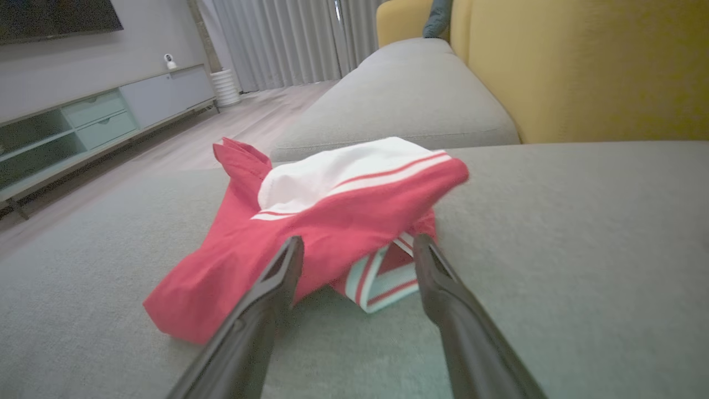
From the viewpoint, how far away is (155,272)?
247 mm

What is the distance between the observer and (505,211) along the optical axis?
22.8cm

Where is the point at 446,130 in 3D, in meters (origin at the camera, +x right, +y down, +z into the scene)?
(0.180, -0.182, 0.539)

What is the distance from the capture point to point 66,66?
1.853m

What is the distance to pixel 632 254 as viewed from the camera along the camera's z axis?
0.573ft

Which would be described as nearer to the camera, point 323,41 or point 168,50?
point 168,50

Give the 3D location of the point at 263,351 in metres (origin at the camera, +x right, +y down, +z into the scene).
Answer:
(-0.024, 0.035, 0.073)

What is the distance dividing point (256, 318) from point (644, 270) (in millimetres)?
228

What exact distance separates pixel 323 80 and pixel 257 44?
92.5cm

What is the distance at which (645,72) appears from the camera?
36.0 centimetres

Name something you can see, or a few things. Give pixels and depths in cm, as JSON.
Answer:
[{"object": "low cabinet", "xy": [83, 121], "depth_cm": 175.0}]

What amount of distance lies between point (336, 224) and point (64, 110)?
2.460m

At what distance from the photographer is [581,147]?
319mm

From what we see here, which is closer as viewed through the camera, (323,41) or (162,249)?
(162,249)

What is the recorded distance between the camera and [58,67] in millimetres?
1804

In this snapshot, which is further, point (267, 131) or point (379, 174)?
point (267, 131)

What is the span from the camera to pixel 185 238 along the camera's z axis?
28.4cm

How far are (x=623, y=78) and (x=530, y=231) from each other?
1.216 feet
